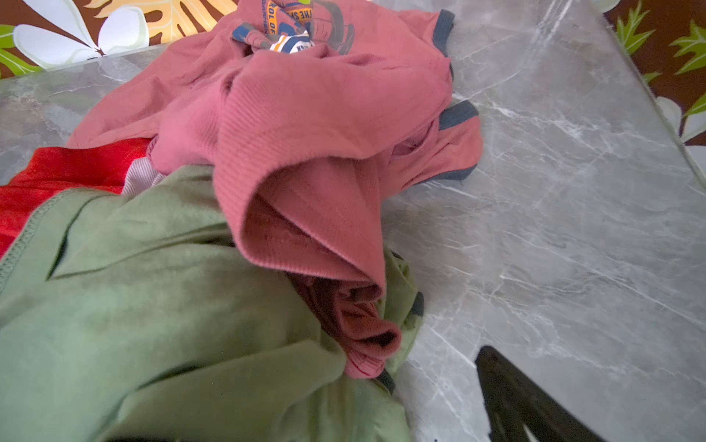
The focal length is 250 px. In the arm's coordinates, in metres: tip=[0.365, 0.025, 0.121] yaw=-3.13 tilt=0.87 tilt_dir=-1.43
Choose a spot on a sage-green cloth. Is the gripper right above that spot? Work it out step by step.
Sage-green cloth: pixel (153, 306)
Spot straight below the gripper: (365, 350)
Error right in the picture ≈ -0.061 m
Error up in the picture ≈ 0.018 m
Picture right, in the arm's axes = (cos(yaw), sin(yaw)) = (cos(-3.13), sin(-3.13)) = (-1.000, -0.012)
Picture up, in the arm's axes = (-sin(yaw), cos(yaw)) = (0.012, -1.000)
Move = error right × picture right + error up × picture up = -0.061 × (-1.000, -0.012) + 0.018 × (0.012, -1.000) = (0.061, -0.017) m
Goal = tip + move = (0.365, 0.025) + (0.061, -0.017) = (0.426, 0.008) m
Distance to move = √(0.061² + (-0.017)²) = 0.063 m
Lined up (within 0.02 m)? 0.063 ≥ 0.02, so no
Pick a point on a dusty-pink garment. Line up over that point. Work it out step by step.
Dusty-pink garment: pixel (324, 107)
Spot straight below the gripper: (365, 350)
Error right in the picture ≈ -0.008 m
Error up in the picture ≈ 0.097 m
Picture right, in the arm's axes = (cos(yaw), sin(yaw)) = (cos(-3.13), sin(-3.13)) = (-1.000, -0.012)
Picture up, in the arm's axes = (-sin(yaw), cos(yaw)) = (0.012, -1.000)
Move = error right × picture right + error up × picture up = -0.008 × (-1.000, -0.012) + 0.097 × (0.012, -1.000) = (0.009, -0.097) m
Goal = tip + move = (0.365, 0.025) + (0.009, -0.097) = (0.374, -0.072) m
Distance to move = √(0.009² + (-0.097)²) = 0.097 m
Lined up already (within 0.02 m)? 0.097 ≥ 0.02, so no
